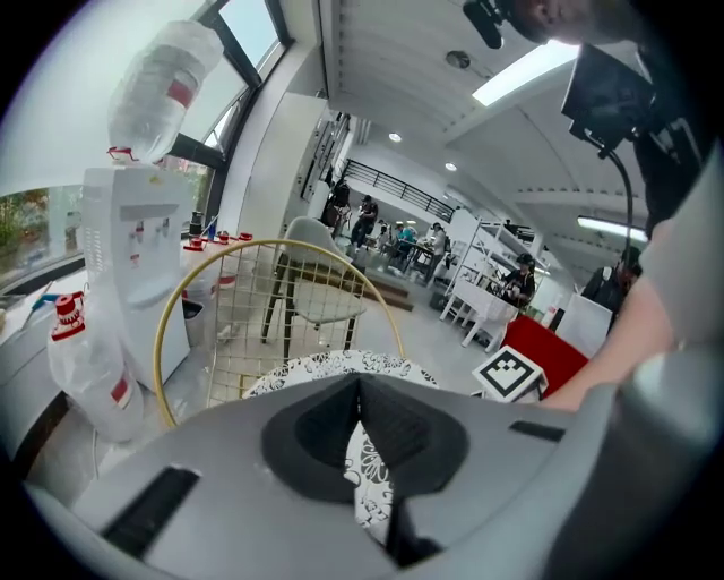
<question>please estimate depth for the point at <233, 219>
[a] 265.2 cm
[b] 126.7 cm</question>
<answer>b</answer>
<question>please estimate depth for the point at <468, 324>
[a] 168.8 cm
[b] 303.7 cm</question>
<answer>b</answer>
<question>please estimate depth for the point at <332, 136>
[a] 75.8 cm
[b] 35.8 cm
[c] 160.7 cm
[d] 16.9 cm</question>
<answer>c</answer>
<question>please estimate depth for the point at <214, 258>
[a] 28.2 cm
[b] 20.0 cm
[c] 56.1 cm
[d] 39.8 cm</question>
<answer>a</answer>
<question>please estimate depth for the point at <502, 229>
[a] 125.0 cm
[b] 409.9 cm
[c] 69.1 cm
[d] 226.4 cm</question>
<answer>d</answer>
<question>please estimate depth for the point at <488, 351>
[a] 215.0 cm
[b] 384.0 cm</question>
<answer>a</answer>
